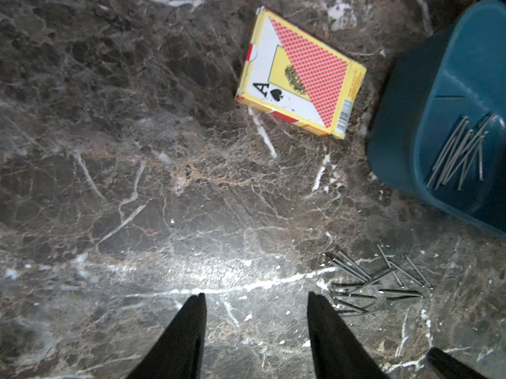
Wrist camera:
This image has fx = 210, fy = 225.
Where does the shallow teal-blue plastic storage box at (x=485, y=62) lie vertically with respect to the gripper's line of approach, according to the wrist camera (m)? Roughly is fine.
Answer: Up: 0.09 m.
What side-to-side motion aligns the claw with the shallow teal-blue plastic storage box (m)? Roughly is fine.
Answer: Right: 0.25 m.
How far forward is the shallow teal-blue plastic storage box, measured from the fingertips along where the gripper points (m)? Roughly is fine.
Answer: 0.21 m.
